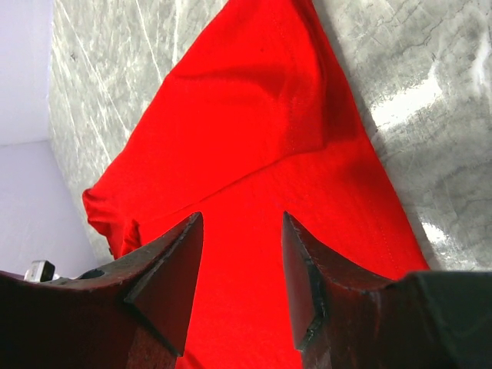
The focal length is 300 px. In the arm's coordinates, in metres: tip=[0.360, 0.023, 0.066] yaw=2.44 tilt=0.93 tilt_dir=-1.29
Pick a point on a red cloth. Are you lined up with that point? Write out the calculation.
Red cloth: pixel (250, 134)
Where the gripper would land if lowered straight down: (309, 190)
Error right in the image ≈ -0.051 m
Error up in the image ≈ 0.025 m
Image right, in the arm's axes = (cos(yaw), sin(yaw)) = (cos(2.44), sin(2.44)) = (-0.764, 0.645)
Image up, in the arm's axes = (-sin(yaw), cos(yaw)) = (-0.645, -0.764)
Move = error right × image right + error up × image up = -0.051 × (-0.764, 0.645) + 0.025 × (-0.645, -0.764) = (0.023, -0.052) m
New position = tip + move = (0.360, 0.023) + (0.023, -0.052) = (0.383, -0.029) m
Distance to move = √(0.023² + (-0.052)²) = 0.057 m
Lined up (within 0.02 m)? 0.057 ≥ 0.02, so no
